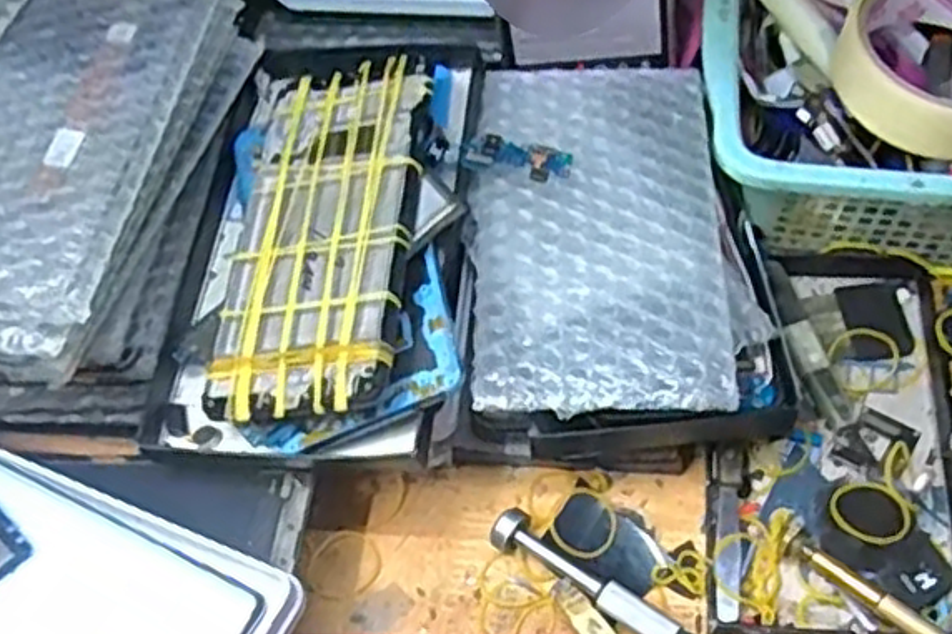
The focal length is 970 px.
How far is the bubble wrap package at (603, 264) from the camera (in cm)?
37.1
